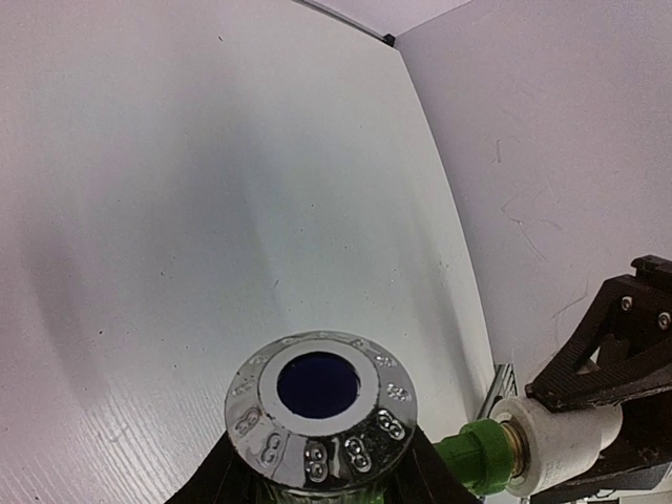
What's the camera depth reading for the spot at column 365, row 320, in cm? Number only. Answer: 35.7
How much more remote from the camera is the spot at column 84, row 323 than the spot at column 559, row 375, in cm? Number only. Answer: 6.3
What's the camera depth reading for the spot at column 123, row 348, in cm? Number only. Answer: 17.6
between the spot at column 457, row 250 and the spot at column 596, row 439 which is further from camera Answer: spot at column 457, row 250
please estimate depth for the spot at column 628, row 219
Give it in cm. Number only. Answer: 49.3
